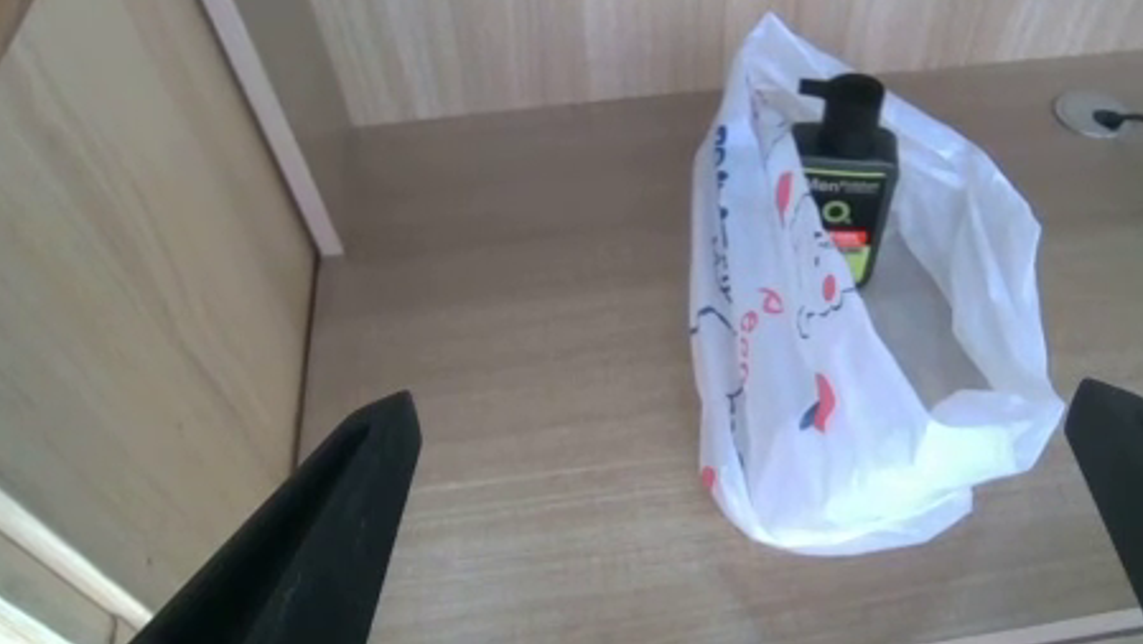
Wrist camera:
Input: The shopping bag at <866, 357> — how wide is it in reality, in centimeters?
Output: 20.1 cm
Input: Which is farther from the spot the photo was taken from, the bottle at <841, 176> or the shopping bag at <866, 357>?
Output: the bottle
